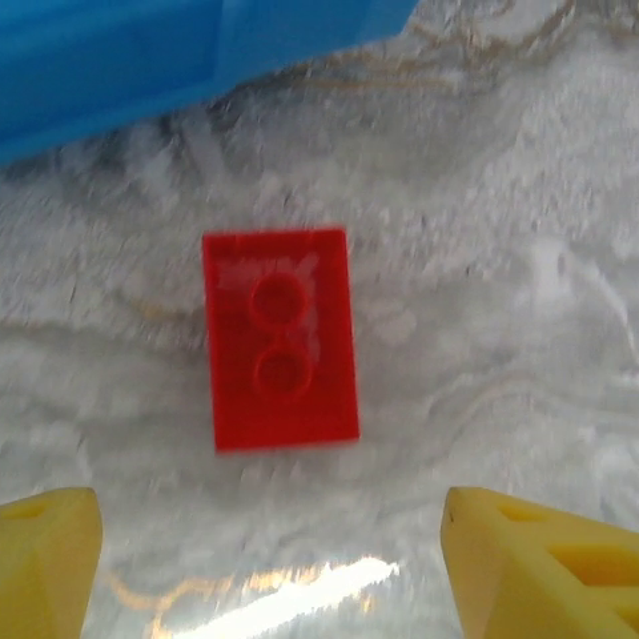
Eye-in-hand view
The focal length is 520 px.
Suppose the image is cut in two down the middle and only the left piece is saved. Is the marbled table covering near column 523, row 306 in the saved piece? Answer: No
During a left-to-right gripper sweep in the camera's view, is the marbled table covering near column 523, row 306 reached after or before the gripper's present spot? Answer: After
